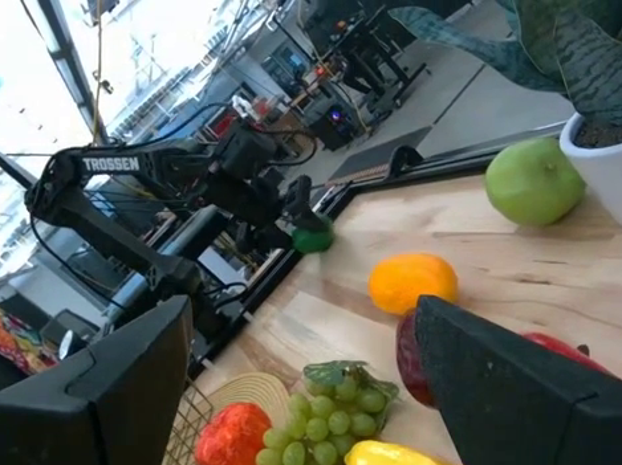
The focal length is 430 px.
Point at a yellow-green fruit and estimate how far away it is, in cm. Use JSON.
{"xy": [533, 180], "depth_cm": 34.2}
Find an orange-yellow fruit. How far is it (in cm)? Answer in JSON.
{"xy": [410, 276], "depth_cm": 37.9}
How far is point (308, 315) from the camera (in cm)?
59.6
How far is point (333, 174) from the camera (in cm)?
496.8
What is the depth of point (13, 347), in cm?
337.6
